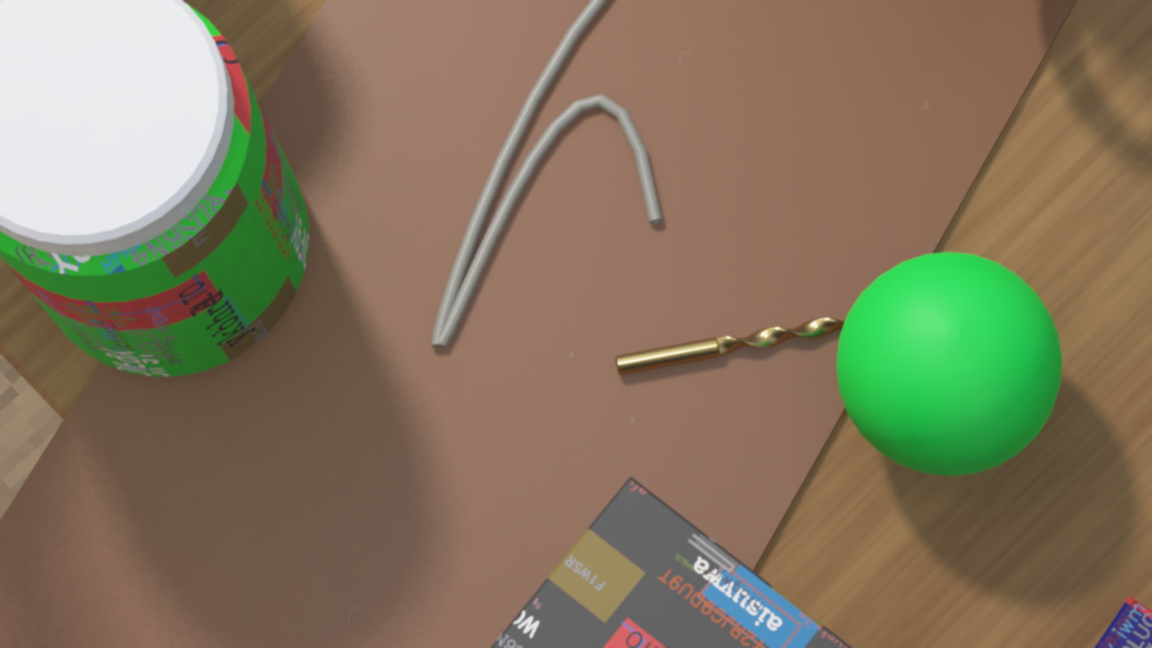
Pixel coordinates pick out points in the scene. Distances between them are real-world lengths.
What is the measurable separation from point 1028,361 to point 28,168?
0.290 m

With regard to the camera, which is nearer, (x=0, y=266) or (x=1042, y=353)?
(x=1042, y=353)

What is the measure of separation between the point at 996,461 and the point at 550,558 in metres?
0.140

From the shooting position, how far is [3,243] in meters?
0.880

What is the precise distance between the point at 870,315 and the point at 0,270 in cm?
28.3

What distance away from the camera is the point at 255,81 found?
1016 millimetres

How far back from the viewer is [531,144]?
3.280 feet

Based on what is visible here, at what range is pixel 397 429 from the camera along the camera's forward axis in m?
0.977

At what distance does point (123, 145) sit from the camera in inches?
34.08

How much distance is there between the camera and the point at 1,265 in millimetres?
1004

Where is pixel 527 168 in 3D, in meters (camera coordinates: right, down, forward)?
(-0.015, -0.049, 0.993)

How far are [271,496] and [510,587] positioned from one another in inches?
3.16

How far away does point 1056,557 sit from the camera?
954 millimetres

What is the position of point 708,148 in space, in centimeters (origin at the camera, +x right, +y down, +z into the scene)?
(4.2, -5.6, 99.5)

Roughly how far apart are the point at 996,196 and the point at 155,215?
0.910 feet

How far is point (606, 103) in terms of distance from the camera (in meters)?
0.997

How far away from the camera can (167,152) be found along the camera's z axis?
86.4 centimetres

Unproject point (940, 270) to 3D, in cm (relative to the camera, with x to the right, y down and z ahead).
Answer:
(10.6, -1.5, 91.7)

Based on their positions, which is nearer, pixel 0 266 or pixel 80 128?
pixel 80 128

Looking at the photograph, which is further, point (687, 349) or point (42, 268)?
point (687, 349)

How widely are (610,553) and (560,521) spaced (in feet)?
0.570
